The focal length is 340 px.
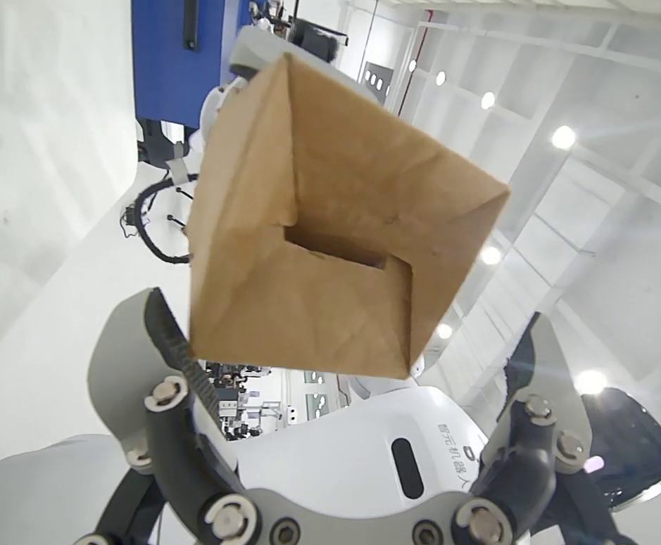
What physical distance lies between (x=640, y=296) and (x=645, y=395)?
1.302m

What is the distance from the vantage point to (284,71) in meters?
0.081

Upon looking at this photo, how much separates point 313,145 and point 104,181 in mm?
534

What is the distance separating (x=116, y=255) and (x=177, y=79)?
7.282 ft

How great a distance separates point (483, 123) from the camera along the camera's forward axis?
5928 millimetres

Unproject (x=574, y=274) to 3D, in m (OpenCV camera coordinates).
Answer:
(3.895, 0.014, 5.073)

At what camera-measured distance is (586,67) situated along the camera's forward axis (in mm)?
4792

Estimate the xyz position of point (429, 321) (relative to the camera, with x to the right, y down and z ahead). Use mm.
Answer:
(36, 18, 121)

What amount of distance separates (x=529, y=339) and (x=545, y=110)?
661.5 centimetres

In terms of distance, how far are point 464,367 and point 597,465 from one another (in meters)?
6.309

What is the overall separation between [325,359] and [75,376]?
7.991 feet

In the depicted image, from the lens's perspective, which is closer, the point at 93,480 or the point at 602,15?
the point at 93,480

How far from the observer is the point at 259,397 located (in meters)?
6.863

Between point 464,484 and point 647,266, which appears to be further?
point 647,266

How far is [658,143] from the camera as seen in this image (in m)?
3.907

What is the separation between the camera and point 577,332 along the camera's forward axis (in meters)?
4.793

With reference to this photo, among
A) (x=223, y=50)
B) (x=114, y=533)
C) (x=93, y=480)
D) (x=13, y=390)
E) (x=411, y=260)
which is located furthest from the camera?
(x=13, y=390)

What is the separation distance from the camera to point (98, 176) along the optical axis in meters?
0.489

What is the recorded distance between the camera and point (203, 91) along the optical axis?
64.8 cm

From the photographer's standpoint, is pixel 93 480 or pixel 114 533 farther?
pixel 93 480

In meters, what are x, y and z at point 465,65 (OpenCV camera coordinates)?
(2.618, -4.025, 6.566)

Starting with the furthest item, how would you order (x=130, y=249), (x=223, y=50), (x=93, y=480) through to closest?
1. (x=130, y=249)
2. (x=223, y=50)
3. (x=93, y=480)

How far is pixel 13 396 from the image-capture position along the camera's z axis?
1413mm
